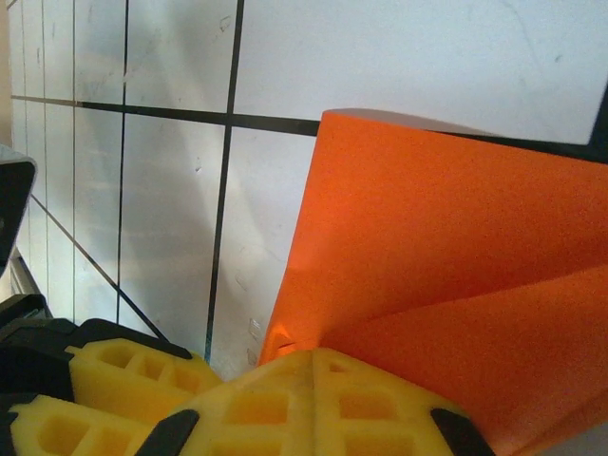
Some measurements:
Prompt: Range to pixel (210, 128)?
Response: 13.2 cm

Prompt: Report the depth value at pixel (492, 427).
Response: 6.3 cm

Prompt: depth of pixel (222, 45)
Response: 12.3 cm

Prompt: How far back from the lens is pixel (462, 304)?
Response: 6.6 cm

